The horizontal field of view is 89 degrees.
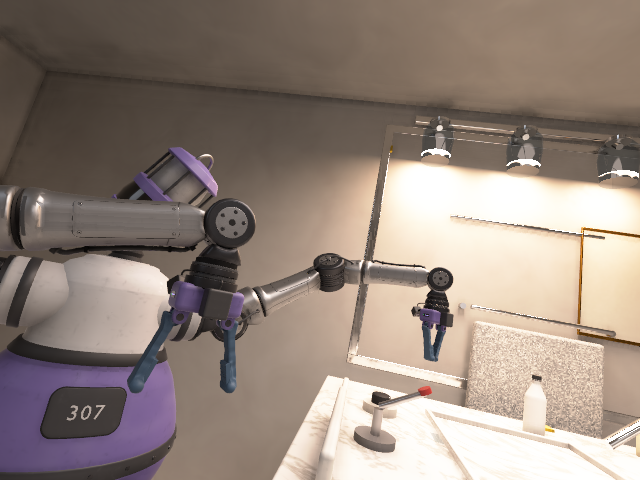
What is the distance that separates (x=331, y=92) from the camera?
7.331 feet

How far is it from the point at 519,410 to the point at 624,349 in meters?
0.678

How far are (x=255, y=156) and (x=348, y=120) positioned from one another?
68.9cm

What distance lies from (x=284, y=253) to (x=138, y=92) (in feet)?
5.736

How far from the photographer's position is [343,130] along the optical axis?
2220 mm

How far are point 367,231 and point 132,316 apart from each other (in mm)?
1566

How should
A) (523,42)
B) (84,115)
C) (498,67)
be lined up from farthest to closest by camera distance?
(84,115)
(498,67)
(523,42)

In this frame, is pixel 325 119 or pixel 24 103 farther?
pixel 24 103

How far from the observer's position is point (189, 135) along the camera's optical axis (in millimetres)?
2364

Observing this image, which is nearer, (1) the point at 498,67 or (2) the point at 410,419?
(2) the point at 410,419

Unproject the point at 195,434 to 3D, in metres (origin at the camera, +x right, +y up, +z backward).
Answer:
(-0.733, -1.144, -1.910)

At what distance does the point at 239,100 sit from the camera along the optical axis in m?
2.376

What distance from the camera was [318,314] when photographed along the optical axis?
1.973m

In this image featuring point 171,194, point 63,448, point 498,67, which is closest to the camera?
point 63,448

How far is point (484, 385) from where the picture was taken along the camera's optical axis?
1700mm

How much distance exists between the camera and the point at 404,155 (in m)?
2.127

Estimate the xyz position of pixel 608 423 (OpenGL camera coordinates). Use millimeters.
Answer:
(1487, -946, -1673)

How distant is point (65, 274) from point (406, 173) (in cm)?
187.8

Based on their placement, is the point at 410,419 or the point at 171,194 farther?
the point at 410,419

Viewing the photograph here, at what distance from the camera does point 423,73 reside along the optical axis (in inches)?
74.90

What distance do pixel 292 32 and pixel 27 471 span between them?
6.594ft

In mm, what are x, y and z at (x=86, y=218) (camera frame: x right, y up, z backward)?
(-260, 24, -361)

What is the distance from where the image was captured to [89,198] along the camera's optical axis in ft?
1.216
